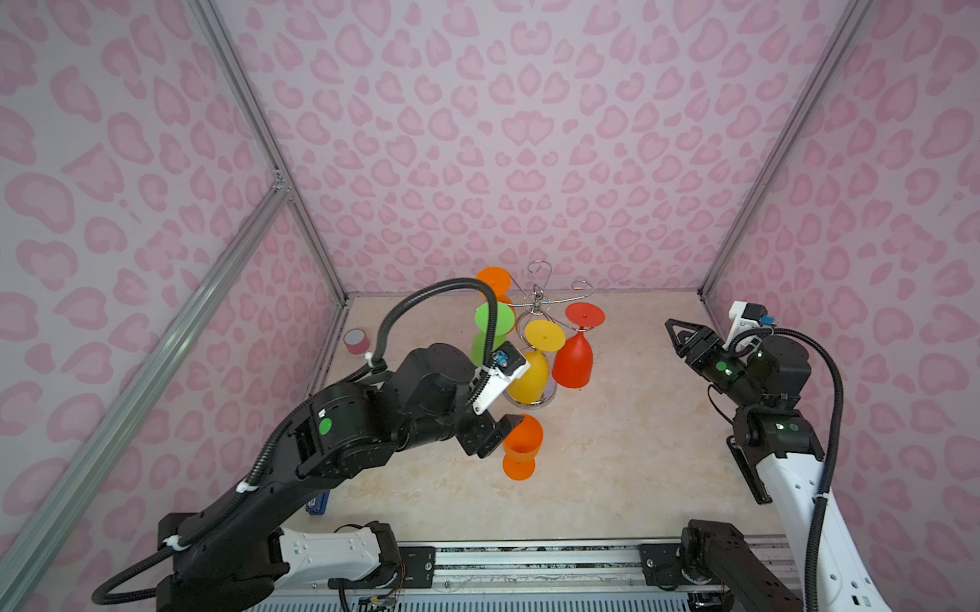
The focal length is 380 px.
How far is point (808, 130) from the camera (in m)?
0.840
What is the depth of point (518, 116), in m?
0.867
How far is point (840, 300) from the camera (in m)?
0.790
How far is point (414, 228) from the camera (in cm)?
108.5
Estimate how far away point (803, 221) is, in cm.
87.3
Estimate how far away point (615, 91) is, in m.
0.831
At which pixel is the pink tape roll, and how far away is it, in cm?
(357, 342), 104.3 cm
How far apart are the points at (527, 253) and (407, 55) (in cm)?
57.0
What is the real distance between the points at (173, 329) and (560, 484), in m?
0.793
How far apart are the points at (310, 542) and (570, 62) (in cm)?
97.6
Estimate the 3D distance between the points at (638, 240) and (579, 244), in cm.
17.0
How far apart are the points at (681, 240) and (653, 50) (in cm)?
51.0
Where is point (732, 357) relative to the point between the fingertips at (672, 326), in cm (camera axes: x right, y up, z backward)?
5.3, -5.1, 10.0
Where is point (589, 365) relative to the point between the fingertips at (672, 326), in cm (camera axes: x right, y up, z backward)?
-13.8, -8.2, -8.0
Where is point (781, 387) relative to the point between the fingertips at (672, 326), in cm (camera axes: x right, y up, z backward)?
5.8, -8.2, 20.1
